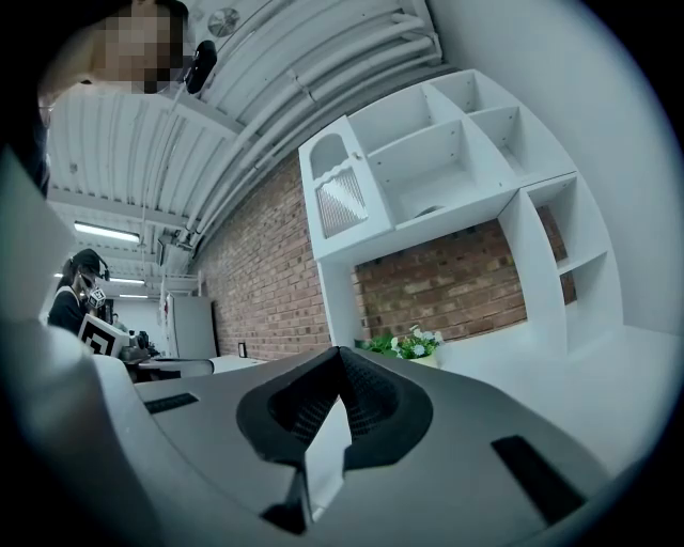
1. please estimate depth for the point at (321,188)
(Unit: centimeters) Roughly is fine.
approx. 62 cm
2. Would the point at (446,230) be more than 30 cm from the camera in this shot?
yes
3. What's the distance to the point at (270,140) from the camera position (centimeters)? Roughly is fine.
approx. 109 cm
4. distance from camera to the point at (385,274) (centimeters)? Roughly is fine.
approx. 78 cm
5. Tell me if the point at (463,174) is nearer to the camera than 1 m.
yes
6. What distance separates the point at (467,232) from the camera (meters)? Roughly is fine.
approx. 0.60 m
